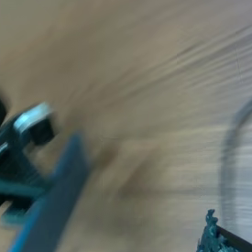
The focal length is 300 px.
Q: Please report the distance between the lens and the spot at pixel (43, 157). Answer in centimeters. No need to be exact.
A: Around 58cm.
Q: Could you tell me how far apart the spot at pixel (78, 128) and the phone located at (51, 205) really are? Answer in centimeters. No need to be exact.
A: It's about 27cm.
Q: What's the distance from my viewpoint to the phone located at (51, 205)? Answer in centimeters. No need to be exact.
A: 28cm, roughly.
Q: Compute the depth of the spot at pixel (43, 183) in camera coordinates. Answer in centimeters. No need to be exact.
A: About 27cm.
